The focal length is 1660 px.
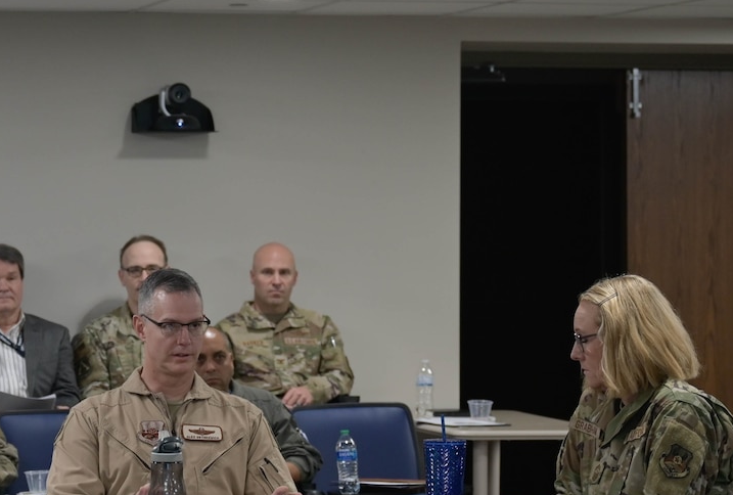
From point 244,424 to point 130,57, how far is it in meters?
4.46

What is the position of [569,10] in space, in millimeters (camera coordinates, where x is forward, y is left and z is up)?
(8460, -1019, 1191)

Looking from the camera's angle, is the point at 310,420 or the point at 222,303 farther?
the point at 222,303

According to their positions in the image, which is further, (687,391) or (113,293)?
(113,293)

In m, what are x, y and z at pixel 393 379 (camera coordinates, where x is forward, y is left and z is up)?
(8.88, -0.14, -0.71)

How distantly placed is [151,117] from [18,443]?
8.55ft

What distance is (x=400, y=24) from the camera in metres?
8.90

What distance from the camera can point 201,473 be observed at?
431 centimetres

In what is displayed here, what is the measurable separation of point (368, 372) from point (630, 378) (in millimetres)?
4943

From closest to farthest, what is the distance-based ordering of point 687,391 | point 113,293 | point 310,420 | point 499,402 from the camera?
point 687,391 → point 310,420 → point 113,293 → point 499,402

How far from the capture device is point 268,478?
4439 millimetres

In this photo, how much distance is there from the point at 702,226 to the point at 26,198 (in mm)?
3922

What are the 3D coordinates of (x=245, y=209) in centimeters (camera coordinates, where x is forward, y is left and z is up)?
(873, 64, 20)

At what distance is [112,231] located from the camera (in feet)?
27.9

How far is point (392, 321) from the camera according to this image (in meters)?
8.89

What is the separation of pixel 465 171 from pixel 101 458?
6900 mm

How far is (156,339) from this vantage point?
4.41 meters

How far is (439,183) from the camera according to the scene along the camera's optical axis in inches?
354

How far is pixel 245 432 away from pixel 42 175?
14.1 ft

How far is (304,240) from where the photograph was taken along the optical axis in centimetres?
882

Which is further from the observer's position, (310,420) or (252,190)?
(252,190)

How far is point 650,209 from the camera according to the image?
381 inches

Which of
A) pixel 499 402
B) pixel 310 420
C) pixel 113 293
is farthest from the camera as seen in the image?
pixel 499 402
